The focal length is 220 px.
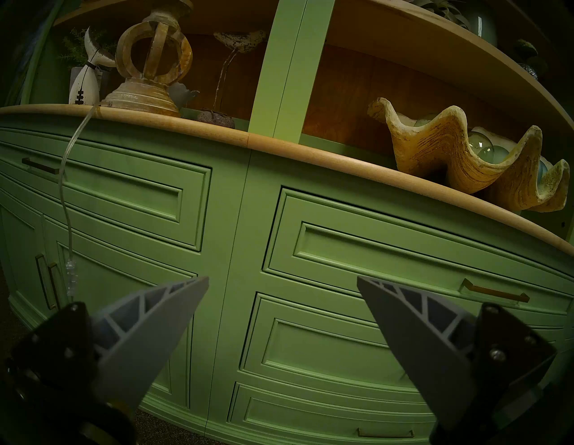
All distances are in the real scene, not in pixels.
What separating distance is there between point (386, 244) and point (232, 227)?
0.743ft

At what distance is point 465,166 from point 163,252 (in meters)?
0.567

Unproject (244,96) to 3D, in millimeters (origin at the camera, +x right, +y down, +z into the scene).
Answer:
(-119, -385, 648)

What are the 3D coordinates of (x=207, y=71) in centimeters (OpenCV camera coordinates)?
(-24.5, -48.2, 64.8)

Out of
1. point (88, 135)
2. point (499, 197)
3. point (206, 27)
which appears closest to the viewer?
point (88, 135)

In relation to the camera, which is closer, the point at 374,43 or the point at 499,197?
the point at 499,197

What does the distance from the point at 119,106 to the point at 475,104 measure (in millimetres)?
942

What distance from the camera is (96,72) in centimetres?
47.7

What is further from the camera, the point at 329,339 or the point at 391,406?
the point at 391,406

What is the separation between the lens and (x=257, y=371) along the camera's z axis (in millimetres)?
407

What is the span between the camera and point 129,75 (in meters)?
0.310

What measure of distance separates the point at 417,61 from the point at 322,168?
550 millimetres

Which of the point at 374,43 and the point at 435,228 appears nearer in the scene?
the point at 435,228

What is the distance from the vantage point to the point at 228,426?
48.9cm

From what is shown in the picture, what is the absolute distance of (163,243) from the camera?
34.9cm

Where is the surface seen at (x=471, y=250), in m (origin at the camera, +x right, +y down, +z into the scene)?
(0.283, 0.045, 0.290)

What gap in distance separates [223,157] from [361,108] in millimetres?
526

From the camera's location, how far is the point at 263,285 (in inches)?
13.68

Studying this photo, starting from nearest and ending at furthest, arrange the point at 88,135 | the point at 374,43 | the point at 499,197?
the point at 88,135 → the point at 499,197 → the point at 374,43

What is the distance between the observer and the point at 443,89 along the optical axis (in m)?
0.580

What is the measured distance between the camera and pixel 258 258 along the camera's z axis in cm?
33.5

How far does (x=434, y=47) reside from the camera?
1.360 ft

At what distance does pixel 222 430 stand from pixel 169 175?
65.1 cm
